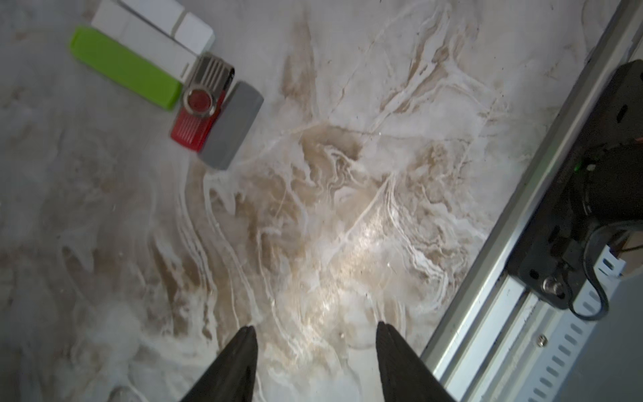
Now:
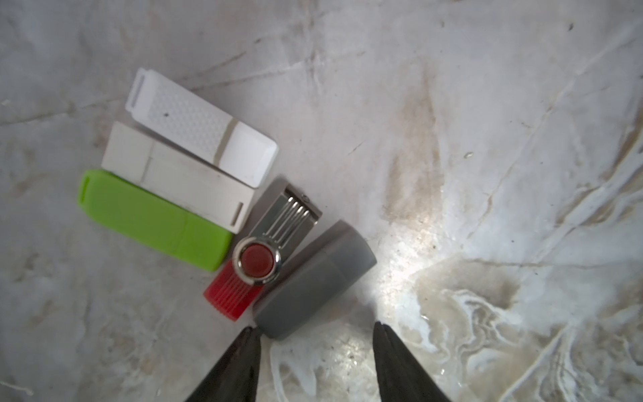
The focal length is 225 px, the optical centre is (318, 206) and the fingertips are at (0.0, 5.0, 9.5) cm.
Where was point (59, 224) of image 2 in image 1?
[48, 66]
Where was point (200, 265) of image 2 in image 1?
[159, 101]
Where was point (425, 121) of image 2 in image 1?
[305, 37]
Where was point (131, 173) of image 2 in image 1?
[112, 32]
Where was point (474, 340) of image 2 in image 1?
[338, 180]
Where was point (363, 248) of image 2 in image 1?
[258, 98]
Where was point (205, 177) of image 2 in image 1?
[164, 43]
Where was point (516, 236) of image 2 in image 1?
[359, 114]
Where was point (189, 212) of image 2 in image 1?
[151, 64]
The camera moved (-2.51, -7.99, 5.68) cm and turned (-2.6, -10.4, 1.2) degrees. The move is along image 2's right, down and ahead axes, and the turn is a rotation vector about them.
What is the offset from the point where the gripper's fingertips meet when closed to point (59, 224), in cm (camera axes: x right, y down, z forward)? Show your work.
In image 1: (48, 66)
Lens distortion: small, but non-square pixels can throw off triangulation
Estimated depth: about 8.5 cm
Right of the camera = (x - centre x) * depth / focal length = (59 - 318) * 8.5 / 225 = -9.8 cm
Down from the camera = (y - centre y) * depth / focal length = (224 - 206) * 8.5 / 225 = 0.7 cm
Offset = (right, down, depth) - fingertips = (-9.8, 0.7, 8.5) - (0.0, 5.0, 9.5) = (-9.8, -4.3, -1.0) cm
Between the fingers? no
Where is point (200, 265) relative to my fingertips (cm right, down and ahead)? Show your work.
In image 1: (159, 101)
Lens distortion: small, but non-square pixels can throw off triangulation
Estimated depth: about 8.1 cm
Right of the camera = (x - centre x) * depth / focal length = (200 - 318) * 8.1 / 225 = -4.2 cm
Down from the camera = (y - centre y) * depth / focal length = (265 - 206) * 8.1 / 225 = 2.1 cm
Offset = (right, down, depth) - fingertips = (-4.2, 2.1, 8.1) - (0.0, 5.0, 9.5) = (-4.2, -2.9, -1.4) cm
Between the fingers? no
